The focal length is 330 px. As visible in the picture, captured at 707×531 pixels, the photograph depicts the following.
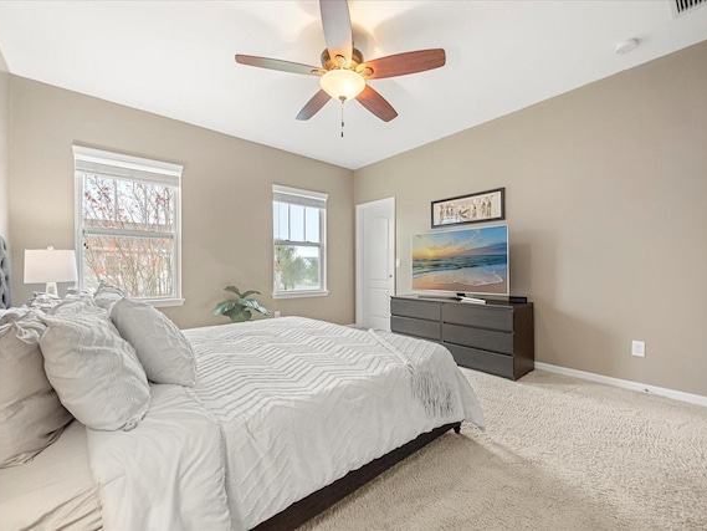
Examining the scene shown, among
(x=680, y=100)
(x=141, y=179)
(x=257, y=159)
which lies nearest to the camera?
(x=680, y=100)

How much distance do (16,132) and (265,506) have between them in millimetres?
3749

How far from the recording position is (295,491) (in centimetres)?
120

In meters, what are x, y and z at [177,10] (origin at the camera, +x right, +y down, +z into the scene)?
(-1.13, -1.63, 2.17)

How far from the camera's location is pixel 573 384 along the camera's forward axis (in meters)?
2.87

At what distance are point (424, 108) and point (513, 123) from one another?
0.98 m

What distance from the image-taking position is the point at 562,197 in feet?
10.3

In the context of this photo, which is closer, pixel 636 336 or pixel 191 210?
pixel 636 336

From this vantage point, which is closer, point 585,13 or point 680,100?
point 585,13

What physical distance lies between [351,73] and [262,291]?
2943 mm

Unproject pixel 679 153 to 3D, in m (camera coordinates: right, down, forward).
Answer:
(2.52, -0.87, 2.50)

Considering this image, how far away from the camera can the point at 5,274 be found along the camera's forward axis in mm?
2280

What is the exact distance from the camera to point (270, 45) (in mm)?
2492

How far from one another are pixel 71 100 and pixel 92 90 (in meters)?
0.23

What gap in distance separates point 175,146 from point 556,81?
12.8ft

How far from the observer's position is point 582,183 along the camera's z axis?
302 cm

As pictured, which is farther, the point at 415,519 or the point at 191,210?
the point at 191,210

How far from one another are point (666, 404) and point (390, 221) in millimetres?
3549

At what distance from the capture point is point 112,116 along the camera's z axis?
3.39m

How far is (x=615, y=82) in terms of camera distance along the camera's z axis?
9.22 feet

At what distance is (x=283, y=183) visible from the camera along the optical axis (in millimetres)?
4635

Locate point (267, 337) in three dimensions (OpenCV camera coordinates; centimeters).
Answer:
(-57, 48, 225)

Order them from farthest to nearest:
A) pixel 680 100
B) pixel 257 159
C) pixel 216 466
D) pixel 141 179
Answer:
pixel 257 159 > pixel 141 179 > pixel 680 100 > pixel 216 466
